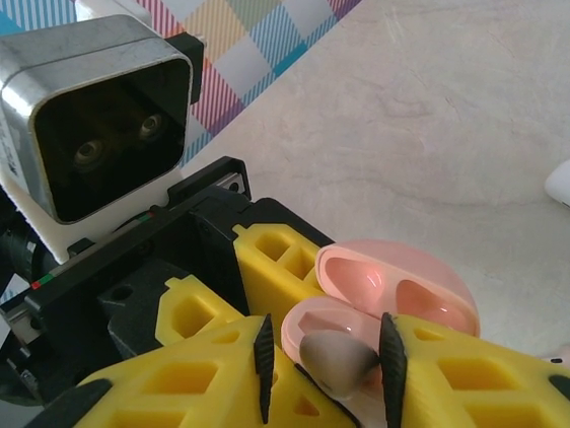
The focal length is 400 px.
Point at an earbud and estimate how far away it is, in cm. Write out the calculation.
Pixel: (339, 361)
Edge pixels: (305, 334), (362, 381)
Size in pixels = sqrt((362 - 305)^2 + (381 - 334)^2) = 74 px
Actual size: about 1.8 cm
Depth = focal length * actual size / size in pixels = 400 * 1.8 / 74 = 9.7 cm
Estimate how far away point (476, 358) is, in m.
0.069
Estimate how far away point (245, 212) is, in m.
0.140
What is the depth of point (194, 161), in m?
0.687
